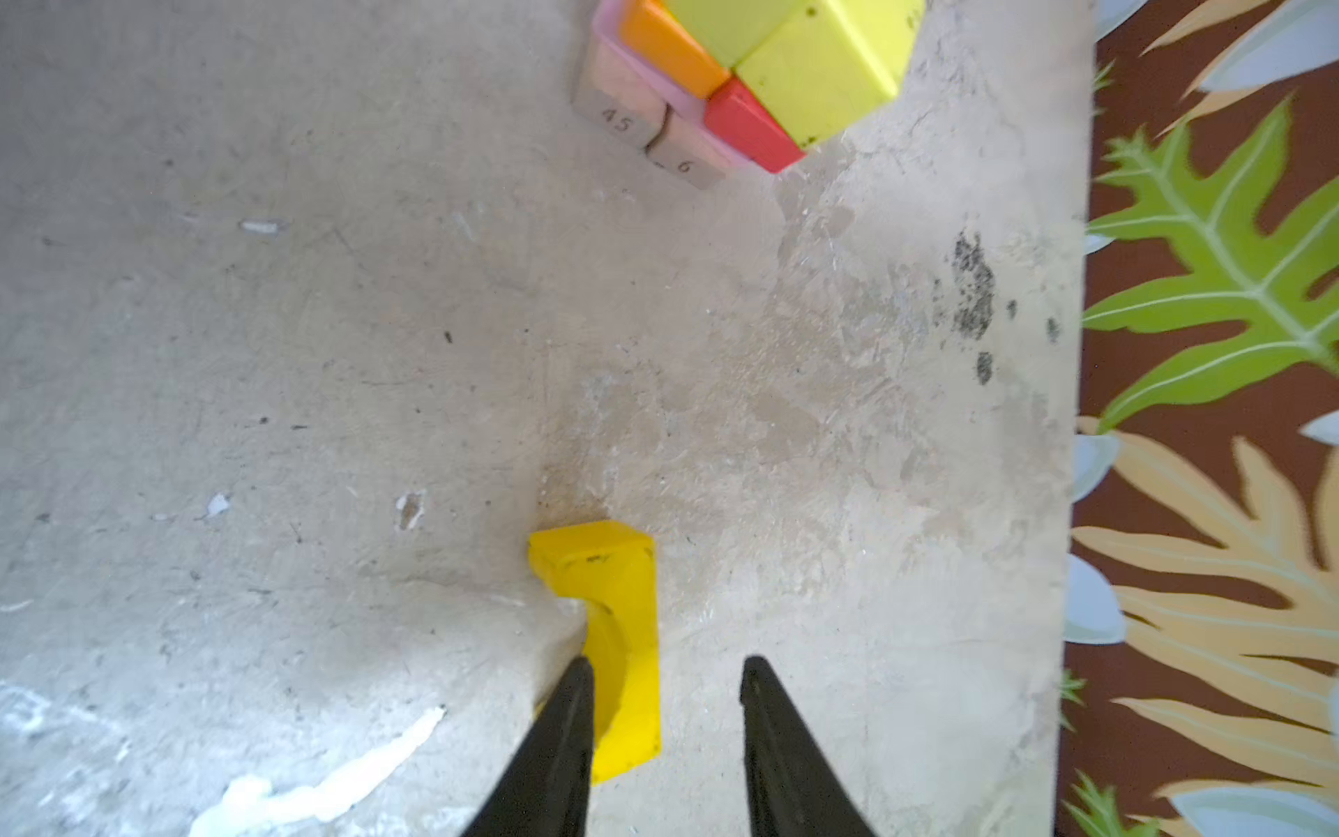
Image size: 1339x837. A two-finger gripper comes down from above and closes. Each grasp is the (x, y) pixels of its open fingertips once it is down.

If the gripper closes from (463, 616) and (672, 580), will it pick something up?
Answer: Yes

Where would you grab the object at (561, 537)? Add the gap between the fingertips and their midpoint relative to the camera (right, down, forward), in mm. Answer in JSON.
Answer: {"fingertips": [[592, 480], [593, 769]], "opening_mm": 84, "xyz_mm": [-23, 60, 144]}

